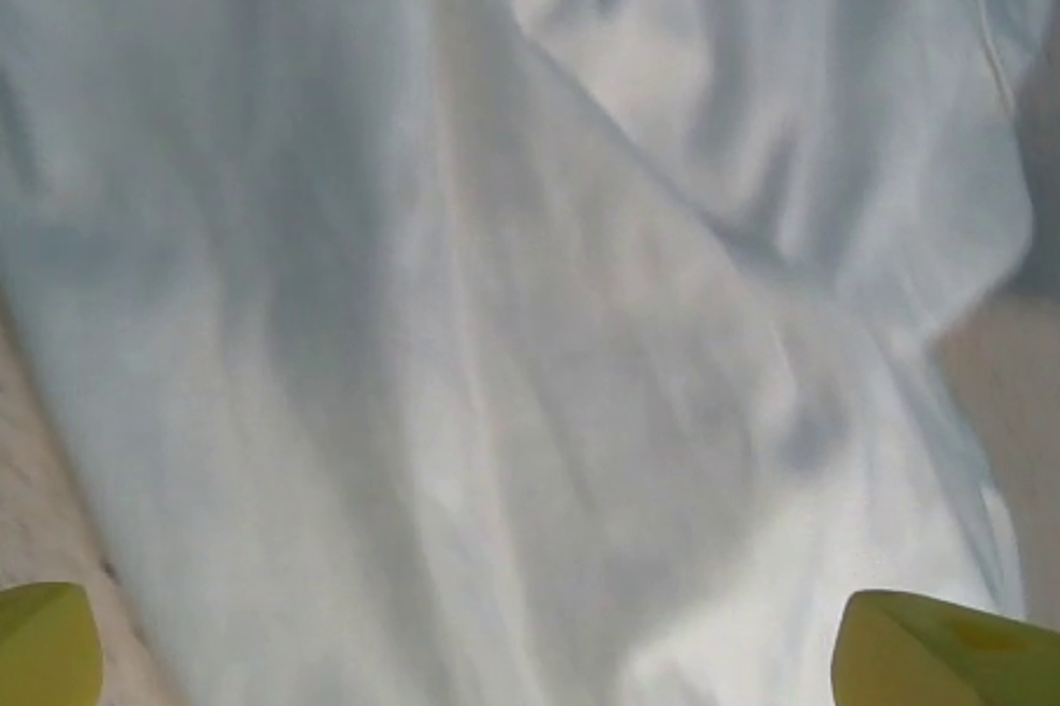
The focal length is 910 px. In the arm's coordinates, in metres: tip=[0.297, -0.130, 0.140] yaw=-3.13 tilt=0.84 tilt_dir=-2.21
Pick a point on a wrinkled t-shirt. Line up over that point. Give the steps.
Wrinkled t-shirt: pixel (499, 349)
Going straight down, the gripper lands at: (142, 533)
Error right in the picture ≈ 0.076 m
Error up in the picture ≈ 0.043 m
Picture right, in the arm's axes = (cos(yaw), sin(yaw)) = (cos(-3.13), sin(-3.13)) = (-1.000, -0.012)
Picture up, in the arm's axes = (-sin(yaw), cos(yaw)) = (0.012, -1.000)
Move = error right * picture right + error up * picture up = 0.076 * (-1.000, -0.012) + 0.043 * (0.012, -1.000) = (-0.075, -0.044) m
New position = tip + move = (0.297, -0.130) + (-0.075, -0.044) = (0.222, -0.174) m
Length of the move = sqrt((-0.075)^2 + (-0.044)^2) = 0.087 m
Lined up before the move (within 0.02 m)? 0.087 >= 0.02, so no
